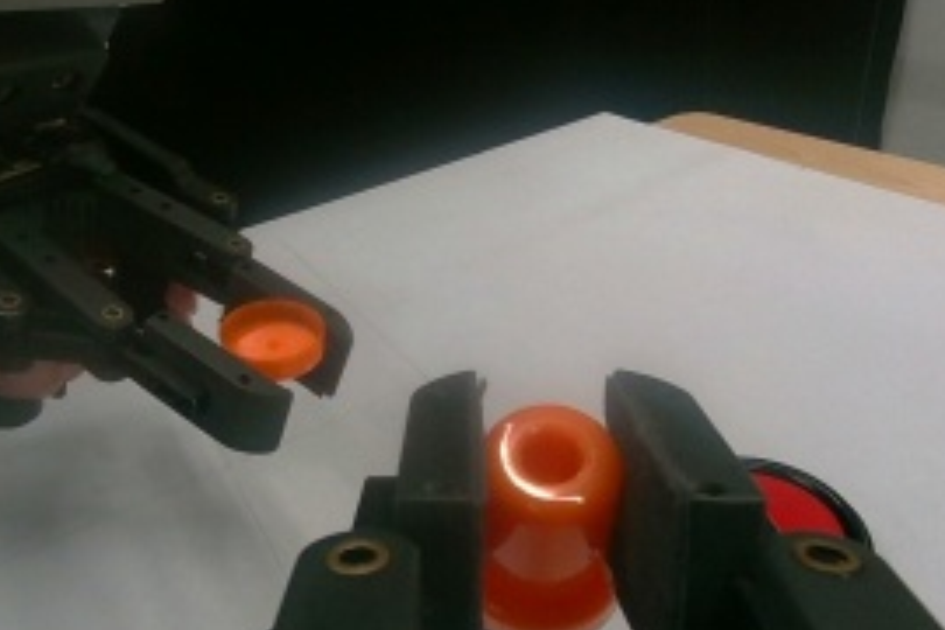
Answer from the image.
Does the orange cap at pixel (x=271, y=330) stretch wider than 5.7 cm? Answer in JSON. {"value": false}
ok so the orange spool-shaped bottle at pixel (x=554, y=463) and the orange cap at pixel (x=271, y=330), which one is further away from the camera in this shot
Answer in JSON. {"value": "orange cap"}
